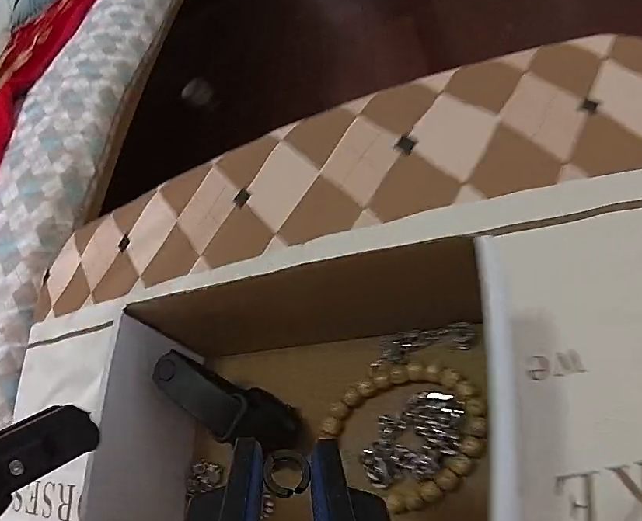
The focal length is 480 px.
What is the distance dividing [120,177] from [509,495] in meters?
1.47

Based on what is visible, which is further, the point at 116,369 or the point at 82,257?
the point at 82,257

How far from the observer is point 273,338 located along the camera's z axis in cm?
25.1

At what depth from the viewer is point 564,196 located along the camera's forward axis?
0.23 m

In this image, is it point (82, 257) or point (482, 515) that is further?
point (82, 257)

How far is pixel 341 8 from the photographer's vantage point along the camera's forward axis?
51.69 inches

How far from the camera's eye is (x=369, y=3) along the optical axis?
126.3 centimetres

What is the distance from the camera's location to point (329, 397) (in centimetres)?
23.4

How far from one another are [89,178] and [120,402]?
0.48 metres

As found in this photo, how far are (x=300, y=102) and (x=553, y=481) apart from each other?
1.10 metres

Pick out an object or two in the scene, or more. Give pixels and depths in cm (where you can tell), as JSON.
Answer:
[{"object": "open cardboard box", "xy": [491, 300], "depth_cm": 14.9}, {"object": "black watch", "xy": [211, 397], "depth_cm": 20.4}, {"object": "wooden bead bracelet", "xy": [367, 390]}, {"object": "small dark ring", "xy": [287, 473]}]

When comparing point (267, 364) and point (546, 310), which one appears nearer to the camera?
point (546, 310)

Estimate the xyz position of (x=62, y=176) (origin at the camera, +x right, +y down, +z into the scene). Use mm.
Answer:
(-339, -122, 567)

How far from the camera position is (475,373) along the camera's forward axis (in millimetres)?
207

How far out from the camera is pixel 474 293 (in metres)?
0.20

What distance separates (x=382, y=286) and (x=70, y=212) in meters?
0.50

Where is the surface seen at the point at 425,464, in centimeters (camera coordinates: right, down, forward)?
(4.7, 8.8, 19.2)

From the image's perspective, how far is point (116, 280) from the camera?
36.3 centimetres
